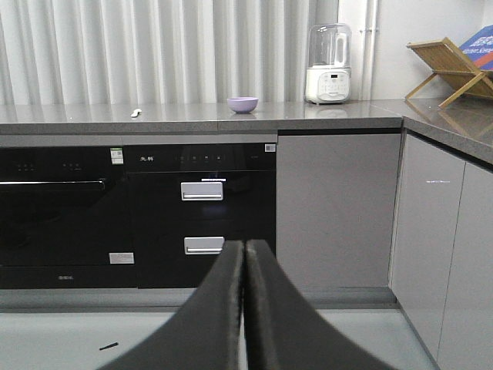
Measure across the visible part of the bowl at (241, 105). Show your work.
Actual size: about 11.2 cm
Endpoints: (228, 105), (256, 105)
Size in pixels = 256 - 228 = 28 px
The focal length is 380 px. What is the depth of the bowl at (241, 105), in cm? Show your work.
Distance from the camera = focal length * actual size / size in pixels = 380 * 11.2 / 28 = 152.0 cm
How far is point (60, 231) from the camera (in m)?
1.54
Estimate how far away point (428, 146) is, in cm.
120.8
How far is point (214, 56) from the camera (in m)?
1.93
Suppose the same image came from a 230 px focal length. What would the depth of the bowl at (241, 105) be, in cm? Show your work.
Distance from the camera = focal length * actual size / size in pixels = 230 * 11.2 / 28 = 92.0 cm
